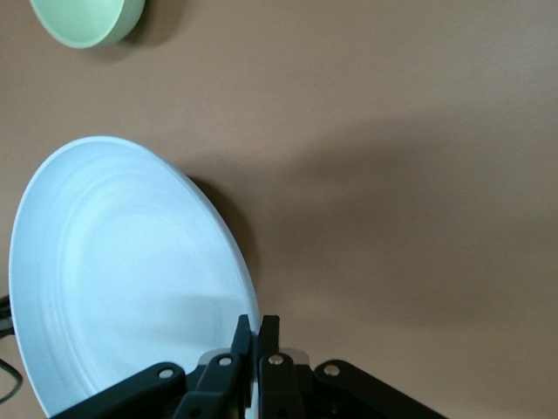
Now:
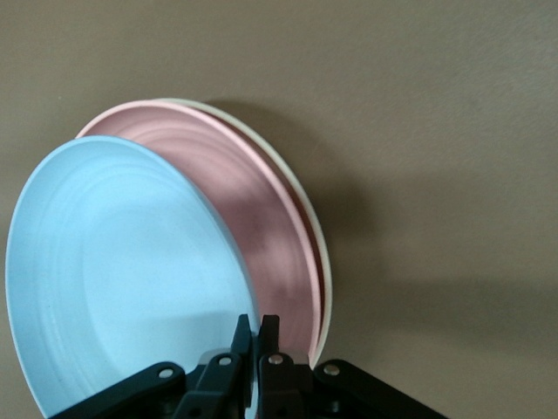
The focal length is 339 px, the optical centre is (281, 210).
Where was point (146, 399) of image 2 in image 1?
on the gripper
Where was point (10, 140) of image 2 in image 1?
hidden
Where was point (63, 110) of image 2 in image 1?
hidden
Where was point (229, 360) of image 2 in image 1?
on the gripper
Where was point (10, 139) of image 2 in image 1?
hidden
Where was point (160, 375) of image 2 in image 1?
on the gripper
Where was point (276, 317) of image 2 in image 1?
on the gripper
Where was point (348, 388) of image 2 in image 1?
on the gripper
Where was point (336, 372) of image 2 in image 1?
on the gripper
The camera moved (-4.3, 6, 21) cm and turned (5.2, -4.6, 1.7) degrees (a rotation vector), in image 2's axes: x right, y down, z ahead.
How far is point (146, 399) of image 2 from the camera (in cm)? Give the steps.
Match in image 1: it moves with the camera, so can't triangulate
Estimated depth ~ 9.9 cm
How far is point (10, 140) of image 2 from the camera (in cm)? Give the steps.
Match in image 1: hidden, so can't triangulate
Estimated depth ~ 30.7 cm
